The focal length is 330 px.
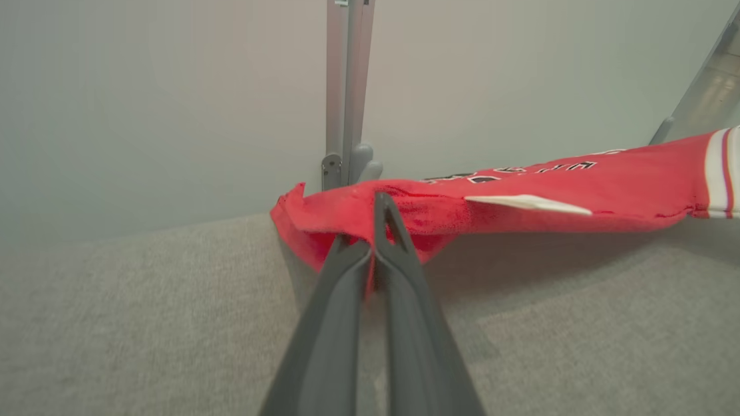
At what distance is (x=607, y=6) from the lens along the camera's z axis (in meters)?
0.577

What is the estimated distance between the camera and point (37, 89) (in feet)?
1.132

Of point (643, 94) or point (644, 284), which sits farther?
point (643, 94)

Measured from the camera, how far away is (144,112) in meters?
0.405

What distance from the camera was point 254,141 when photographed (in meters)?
0.487

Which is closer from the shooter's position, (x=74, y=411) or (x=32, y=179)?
(x=74, y=411)

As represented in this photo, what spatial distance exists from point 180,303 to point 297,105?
361 millimetres

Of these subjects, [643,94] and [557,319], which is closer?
[557,319]

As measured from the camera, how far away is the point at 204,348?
0.533 feet

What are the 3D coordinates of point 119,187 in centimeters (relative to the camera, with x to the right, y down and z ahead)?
(-36.1, -3.0, 45.1)

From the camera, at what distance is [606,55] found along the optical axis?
64.9 centimetres

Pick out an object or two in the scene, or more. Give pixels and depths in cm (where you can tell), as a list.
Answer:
- metal post (347, 58): 47.1 cm
- garment (567, 190)

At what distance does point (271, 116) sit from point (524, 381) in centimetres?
44.0

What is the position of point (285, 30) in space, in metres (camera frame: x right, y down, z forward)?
(-0.111, -0.235, 0.409)

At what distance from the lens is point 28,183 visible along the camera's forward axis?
1.315 feet

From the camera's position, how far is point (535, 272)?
22.8 cm

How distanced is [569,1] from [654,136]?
0.598 m

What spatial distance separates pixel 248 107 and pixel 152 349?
36.9 cm
